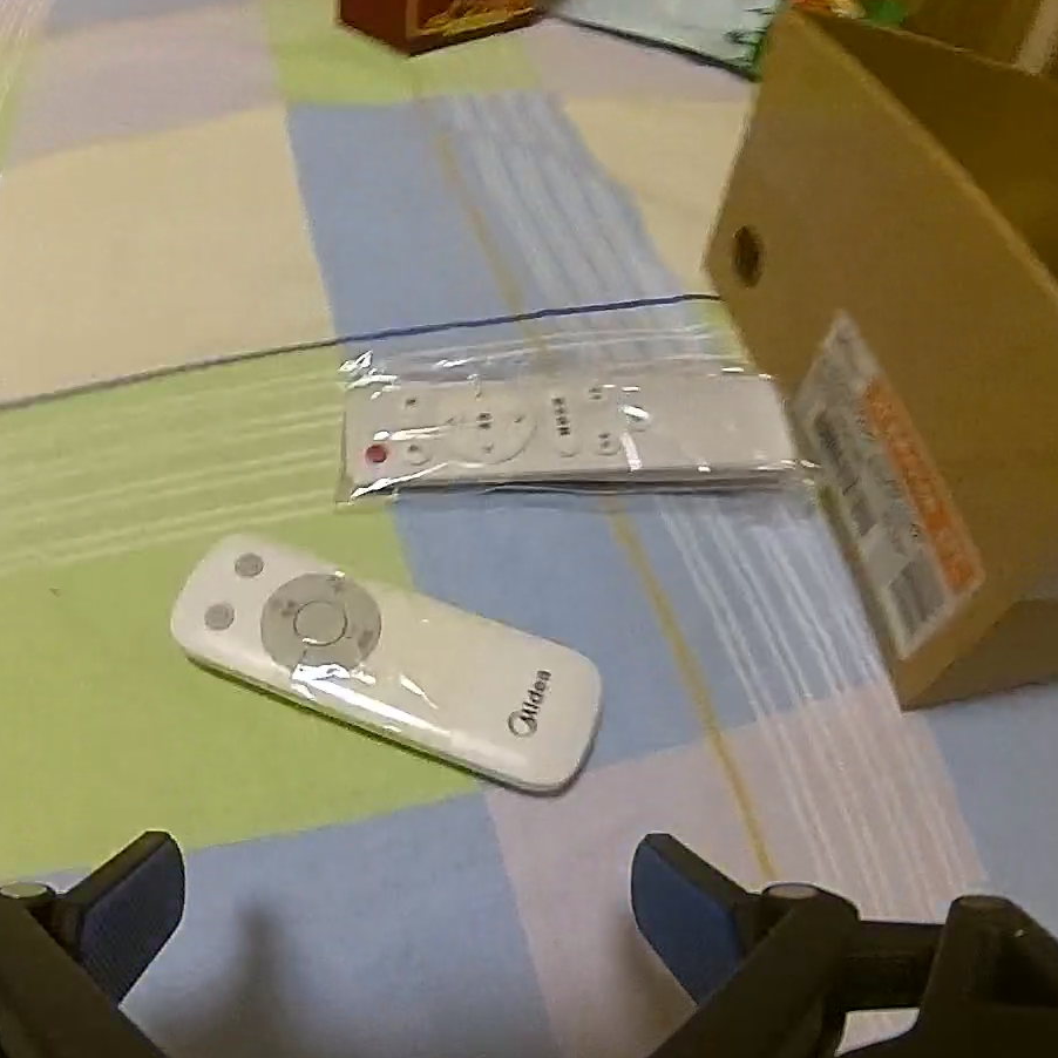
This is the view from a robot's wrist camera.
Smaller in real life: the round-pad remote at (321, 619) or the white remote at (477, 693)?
the round-pad remote

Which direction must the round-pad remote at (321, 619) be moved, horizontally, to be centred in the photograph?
right

